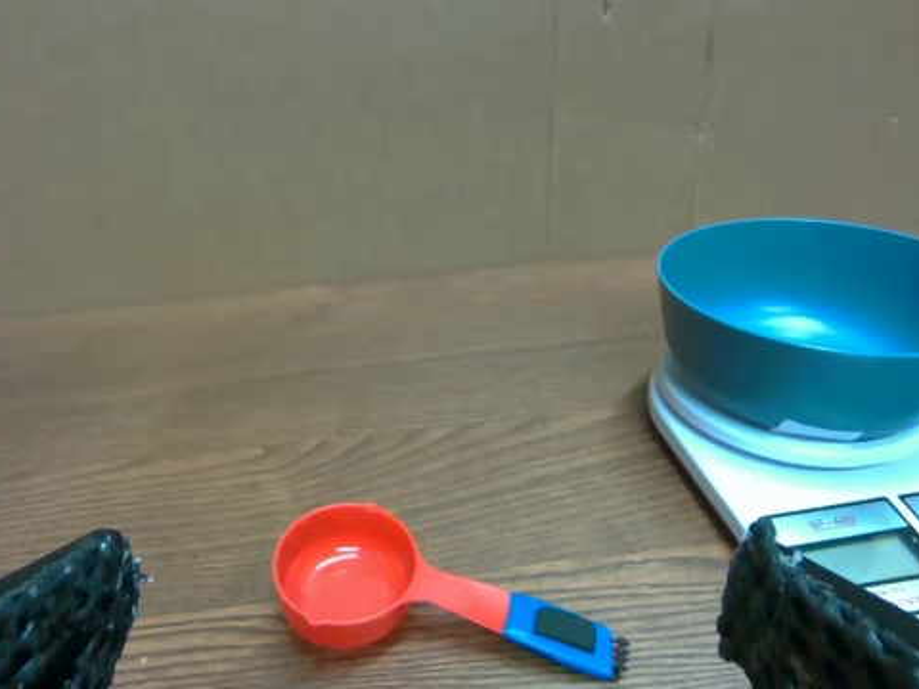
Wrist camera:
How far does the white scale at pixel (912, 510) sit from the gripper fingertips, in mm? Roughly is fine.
299 millimeters
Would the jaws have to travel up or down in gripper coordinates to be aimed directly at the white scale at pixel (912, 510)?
Down
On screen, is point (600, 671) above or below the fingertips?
Below
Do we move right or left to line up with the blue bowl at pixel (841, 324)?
Right
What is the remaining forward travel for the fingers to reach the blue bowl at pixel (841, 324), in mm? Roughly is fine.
280 millimeters
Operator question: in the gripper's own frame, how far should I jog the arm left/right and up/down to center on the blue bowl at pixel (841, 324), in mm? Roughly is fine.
Right by 249 millimeters, down by 85 millimeters
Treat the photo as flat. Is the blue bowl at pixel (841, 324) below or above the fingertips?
Above
